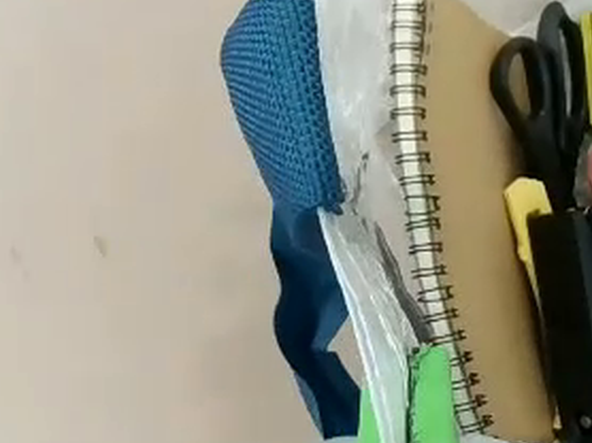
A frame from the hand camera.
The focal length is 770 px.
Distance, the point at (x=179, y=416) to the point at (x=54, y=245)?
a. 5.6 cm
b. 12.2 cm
b
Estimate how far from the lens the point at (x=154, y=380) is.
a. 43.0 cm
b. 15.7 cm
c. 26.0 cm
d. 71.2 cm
a
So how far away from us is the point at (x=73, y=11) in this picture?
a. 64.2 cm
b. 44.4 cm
b
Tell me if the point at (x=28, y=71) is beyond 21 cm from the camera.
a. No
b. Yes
b
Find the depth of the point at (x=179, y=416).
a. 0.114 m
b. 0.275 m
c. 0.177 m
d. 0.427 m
d
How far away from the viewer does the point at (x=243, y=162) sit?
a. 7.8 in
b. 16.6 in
b
